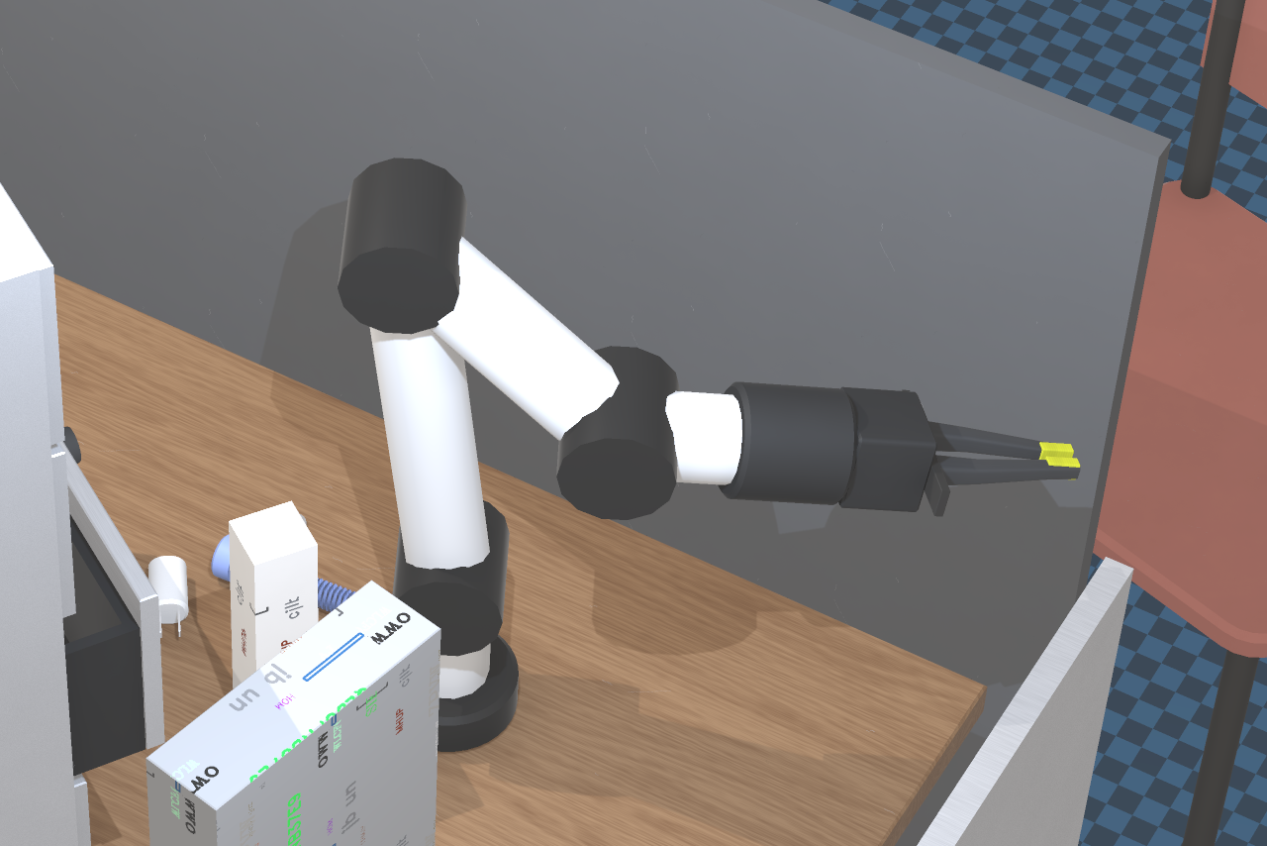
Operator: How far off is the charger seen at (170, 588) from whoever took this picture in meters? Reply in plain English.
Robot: It's 2.88 m away.
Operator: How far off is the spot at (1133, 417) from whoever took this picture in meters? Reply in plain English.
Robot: It's 3.75 m away.
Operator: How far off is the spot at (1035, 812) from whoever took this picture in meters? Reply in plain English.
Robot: It's 2.79 m away.
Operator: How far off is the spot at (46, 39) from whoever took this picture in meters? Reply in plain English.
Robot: It's 3.17 m away.
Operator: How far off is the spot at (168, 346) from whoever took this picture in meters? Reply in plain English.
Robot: It's 3.08 m away.
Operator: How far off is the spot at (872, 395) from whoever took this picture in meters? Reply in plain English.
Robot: It's 2.64 m away.
